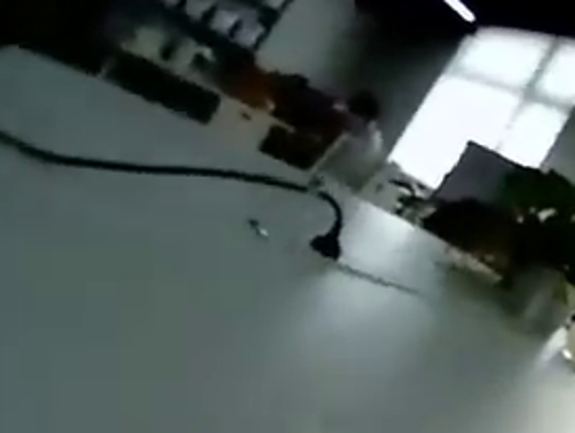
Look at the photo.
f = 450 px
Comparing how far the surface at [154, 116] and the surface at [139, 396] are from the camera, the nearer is the surface at [139, 396].
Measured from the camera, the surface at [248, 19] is 453.1 cm away.
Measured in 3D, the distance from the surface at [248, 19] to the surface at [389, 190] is 260.5 cm.
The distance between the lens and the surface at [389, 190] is 339.4 cm.
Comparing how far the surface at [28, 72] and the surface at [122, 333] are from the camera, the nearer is the surface at [122, 333].
